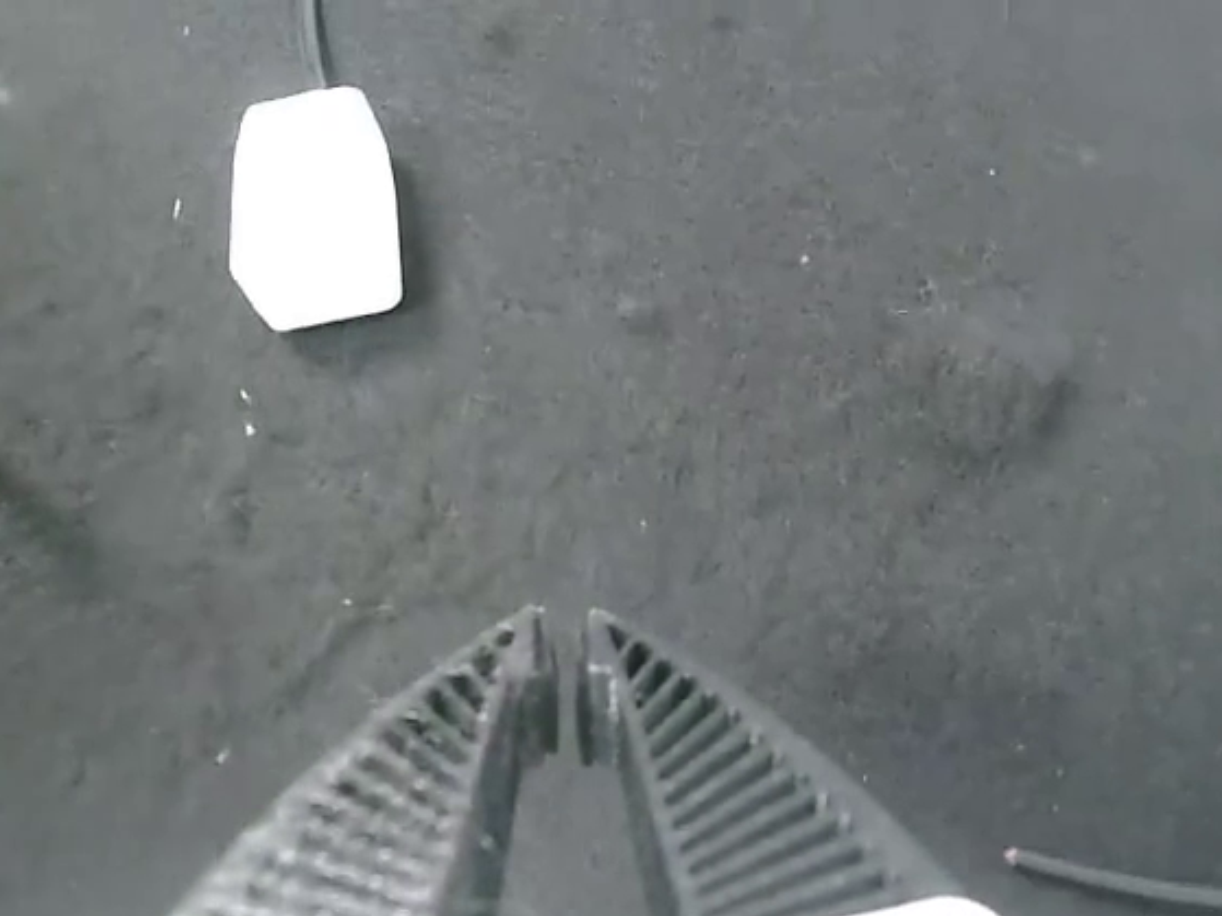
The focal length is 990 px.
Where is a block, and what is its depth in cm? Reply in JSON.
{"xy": [313, 210], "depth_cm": 20.1}
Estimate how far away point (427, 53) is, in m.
0.241
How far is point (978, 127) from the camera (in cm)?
21.9
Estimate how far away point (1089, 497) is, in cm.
18.6
